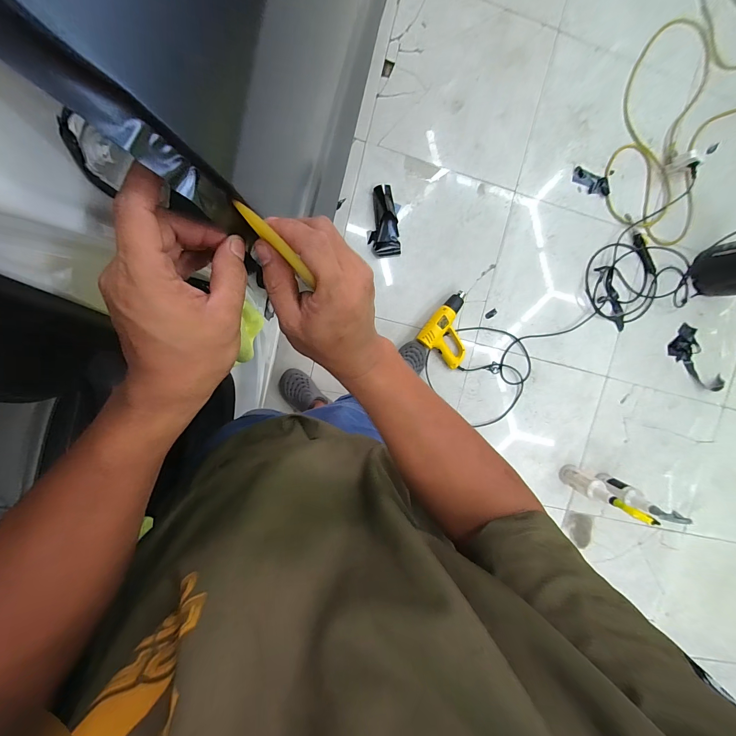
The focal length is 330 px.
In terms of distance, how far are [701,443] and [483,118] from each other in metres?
1.79

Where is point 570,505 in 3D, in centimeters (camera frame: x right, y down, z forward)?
(92.5, 62.7, 149.4)

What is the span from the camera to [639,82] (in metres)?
1.41

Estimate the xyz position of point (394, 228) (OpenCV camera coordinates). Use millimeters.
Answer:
(100, -535, 1248)

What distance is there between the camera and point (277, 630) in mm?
194

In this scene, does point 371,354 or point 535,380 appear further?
point 535,380

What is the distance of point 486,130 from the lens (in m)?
1.28

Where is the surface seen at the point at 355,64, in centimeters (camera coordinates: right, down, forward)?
(-2.1, -49.7, 53.4)

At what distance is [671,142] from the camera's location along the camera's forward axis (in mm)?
1394

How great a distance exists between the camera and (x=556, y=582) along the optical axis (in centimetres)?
23.2

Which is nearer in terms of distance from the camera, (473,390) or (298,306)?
(298,306)

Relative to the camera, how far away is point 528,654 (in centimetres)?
18.1

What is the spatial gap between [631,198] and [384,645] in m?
1.85

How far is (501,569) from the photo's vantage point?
25.2 cm

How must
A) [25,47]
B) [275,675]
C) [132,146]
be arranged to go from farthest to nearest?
[275,675] > [132,146] > [25,47]

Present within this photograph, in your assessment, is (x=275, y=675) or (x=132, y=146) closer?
(x=132, y=146)

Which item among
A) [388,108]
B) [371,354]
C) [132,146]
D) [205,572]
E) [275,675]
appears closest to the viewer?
[132,146]

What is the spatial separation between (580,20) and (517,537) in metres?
1.95

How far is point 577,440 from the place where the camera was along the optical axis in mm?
1440

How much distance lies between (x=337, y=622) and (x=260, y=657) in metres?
0.05

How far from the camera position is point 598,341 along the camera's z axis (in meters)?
1.40

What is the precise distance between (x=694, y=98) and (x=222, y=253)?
2178 mm

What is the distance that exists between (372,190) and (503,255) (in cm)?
57.3
